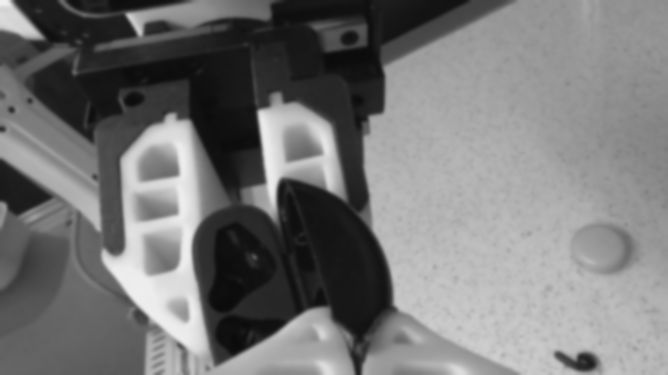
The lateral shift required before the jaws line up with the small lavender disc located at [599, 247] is 22.9 cm to the right.
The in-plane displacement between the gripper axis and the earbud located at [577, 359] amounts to 18.9 cm to the right and 24.5 cm down.
